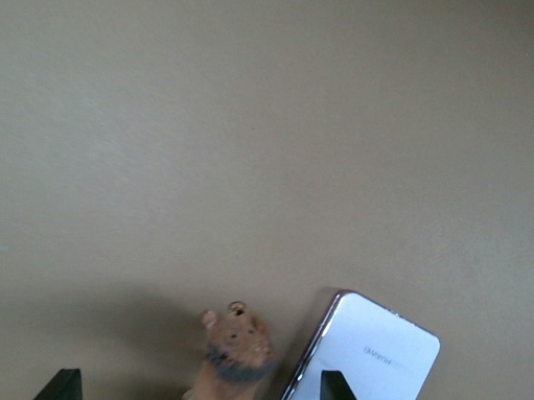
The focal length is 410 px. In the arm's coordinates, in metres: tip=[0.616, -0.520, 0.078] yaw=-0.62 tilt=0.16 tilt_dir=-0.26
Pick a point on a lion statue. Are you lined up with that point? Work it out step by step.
Lion statue: at (227, 387)
Spot straight below the gripper: (190, 322)
Error right in the picture ≈ 0.014 m
Error up in the picture ≈ -0.017 m
Picture right, in the arm's axes = (cos(yaw), sin(yaw)) = (cos(-0.62), sin(-0.62)) = (0.814, -0.581)
Picture up, in the arm's axes = (-sin(yaw), cos(yaw)) = (0.581, 0.814)
Move = error right × picture right + error up × picture up = 0.014 × (0.814, -0.581) + (-0.017) × (0.581, 0.814) = (0.002, -0.022) m
Target = tip + move = (0.616, -0.520) + (0.002, -0.022) = (0.618, -0.542) m
Distance to move = √(0.002² + (-0.022)²) = 0.022 m
Lined up (within 0.02 m)? 0.022 ≥ 0.02, so no
